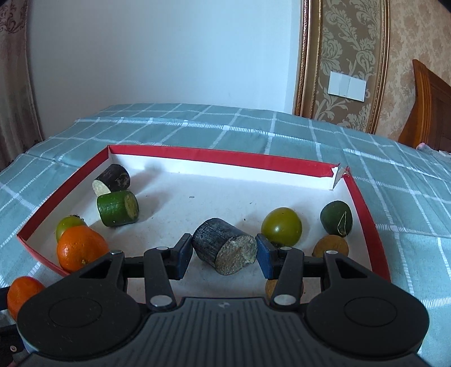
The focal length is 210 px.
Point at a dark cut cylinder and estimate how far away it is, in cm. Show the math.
Pixel: (221, 245)
Edges: (213, 267), (235, 227)
Size in the image = sqrt((235 - 213)**2 + (267 - 227)**2) = 46 px
Actual size ~ 2.9 cm
Depth = focal length * actual size / size in the image = 210 * 2.9 / 46 = 13.2 cm
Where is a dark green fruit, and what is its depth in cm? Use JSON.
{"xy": [335, 217], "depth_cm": 16.7}
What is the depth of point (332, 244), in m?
0.149
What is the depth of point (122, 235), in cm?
18.0
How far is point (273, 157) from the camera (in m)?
0.243
